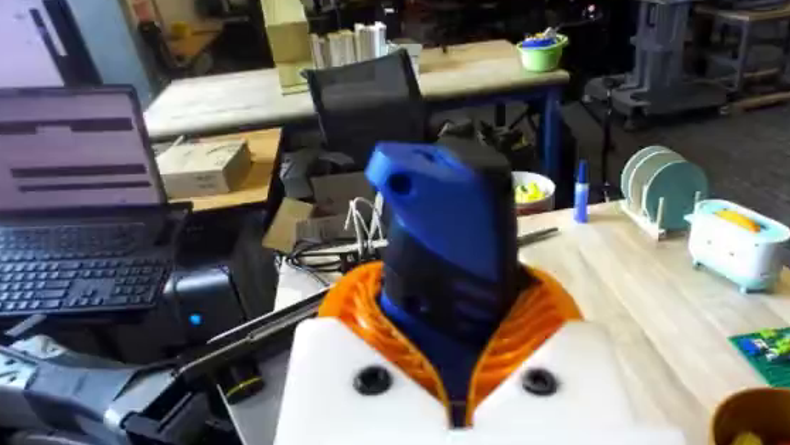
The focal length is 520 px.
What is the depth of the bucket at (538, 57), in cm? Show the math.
Actual span: about 16.2 cm
Edge pixels: (521, 59), (561, 51)
Apparent span = sqrt((561 - 521)^2 + (59 - 51)^2) = 41 px
Depth = focal length * actual span / apparent span = 520 * 16.2 / 41 = 205.5 cm
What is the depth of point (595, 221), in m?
0.86
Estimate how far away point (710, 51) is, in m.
3.74
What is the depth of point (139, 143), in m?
1.00
